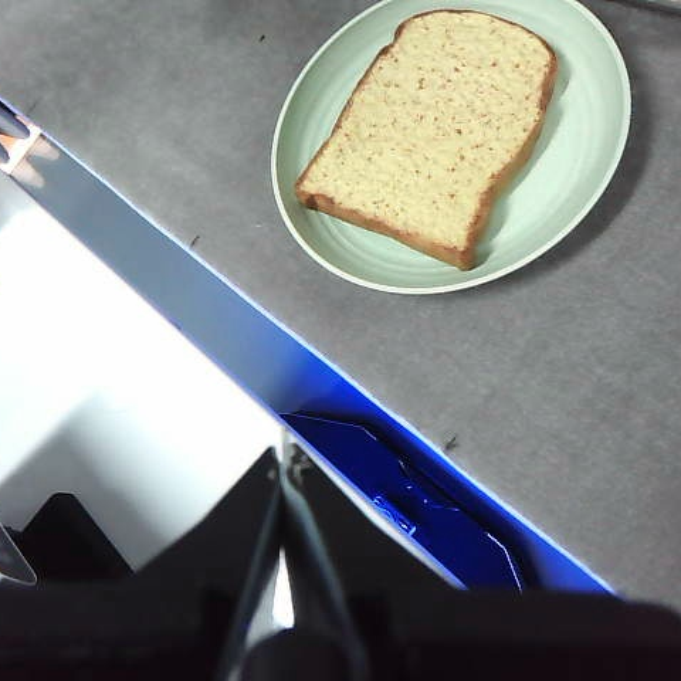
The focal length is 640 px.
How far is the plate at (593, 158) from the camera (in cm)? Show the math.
True span: about 19.9 cm
Edges: (273, 147), (623, 147)
Span in the image = 623 - 273 = 350 px
Depth = focal length * true span / span in the image = 640 * 19.9 / 350 = 36.4 cm
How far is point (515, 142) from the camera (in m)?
0.34
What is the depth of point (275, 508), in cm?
10.9
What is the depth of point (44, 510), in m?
0.41
